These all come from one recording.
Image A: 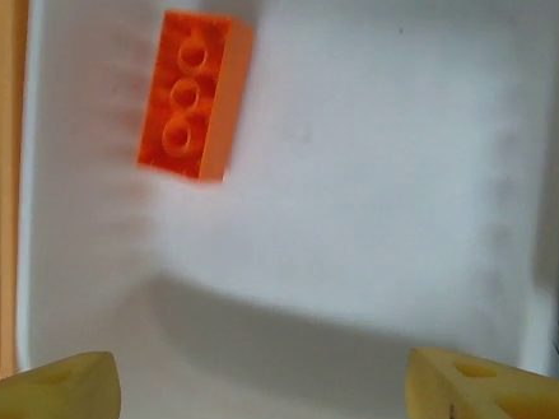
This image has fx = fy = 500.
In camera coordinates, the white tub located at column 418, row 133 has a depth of one hundred eighty-two millimetres.
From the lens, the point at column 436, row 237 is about one hundred eighty-two millimetres away.
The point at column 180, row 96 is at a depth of one hundred ninety-six millimetres.
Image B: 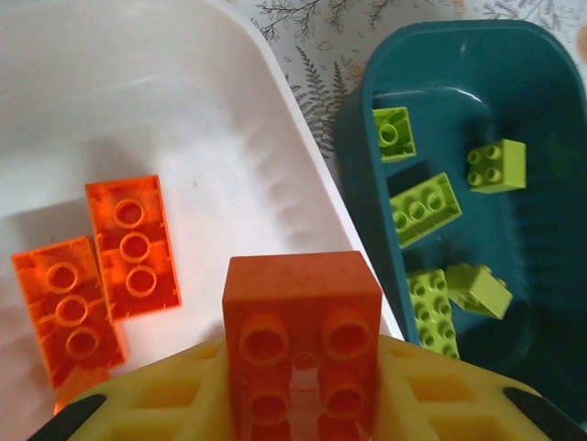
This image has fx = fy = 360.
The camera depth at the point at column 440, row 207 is two hundred forty-four millimetres.
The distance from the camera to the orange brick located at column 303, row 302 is seventy millimetres.
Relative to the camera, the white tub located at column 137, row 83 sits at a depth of one hundred eighty-nine millimetres.
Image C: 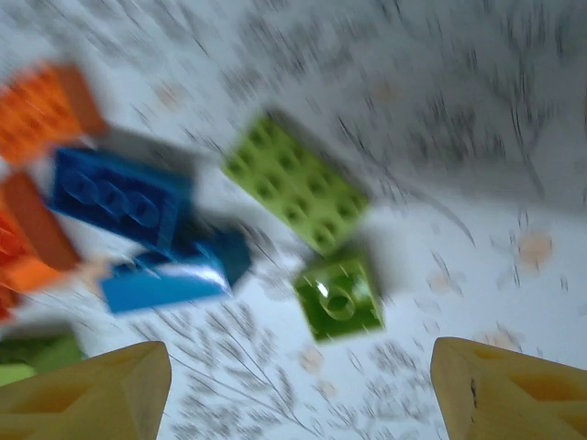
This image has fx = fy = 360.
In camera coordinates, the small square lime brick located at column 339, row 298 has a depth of one hundred fifty-four millimetres.
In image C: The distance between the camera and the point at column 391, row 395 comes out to one hundred eighty-one millimetres.
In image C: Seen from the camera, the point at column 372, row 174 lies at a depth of one hundred fifty-eight millimetres.
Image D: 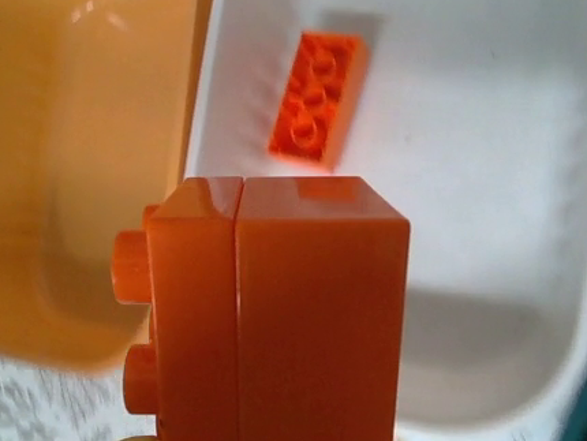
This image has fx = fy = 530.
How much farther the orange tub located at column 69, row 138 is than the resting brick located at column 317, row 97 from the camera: eighty-four millimetres.
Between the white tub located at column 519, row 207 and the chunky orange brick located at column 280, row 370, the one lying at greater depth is the white tub.
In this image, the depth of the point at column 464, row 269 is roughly two hundred forty-nine millimetres.
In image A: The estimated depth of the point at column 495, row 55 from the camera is one hundred sixty-eight millimetres.
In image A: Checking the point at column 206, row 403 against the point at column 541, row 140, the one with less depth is the point at column 541, row 140.
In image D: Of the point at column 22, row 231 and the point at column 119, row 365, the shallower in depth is the point at column 119, row 365.
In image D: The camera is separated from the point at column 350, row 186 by seventy-seven millimetres.
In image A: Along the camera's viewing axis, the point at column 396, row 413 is one hundred ninety-one millimetres out.
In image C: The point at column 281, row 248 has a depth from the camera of one hundred seventy-five millimetres.
